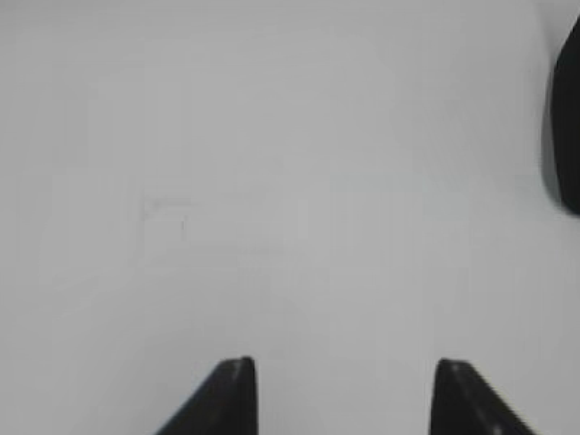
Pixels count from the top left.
In this picture, how far from the camera is the surface at (522, 55)? Round it.
=> 0.55 meters
Checking: how far is the surface at (142, 359) from my camera right now? Round it.
=> 0.39 meters
Is the distance from the camera to the surface at (430, 178) smaller than the distance from the camera to the surface at (323, 75)? Reply YES or NO.
=> YES
Depth estimate for the surface at (148, 142), please. Round it.
=> 0.50 meters
Compute the depth of the surface at (139, 49) in camera coordinates. Round it.
=> 0.57 meters
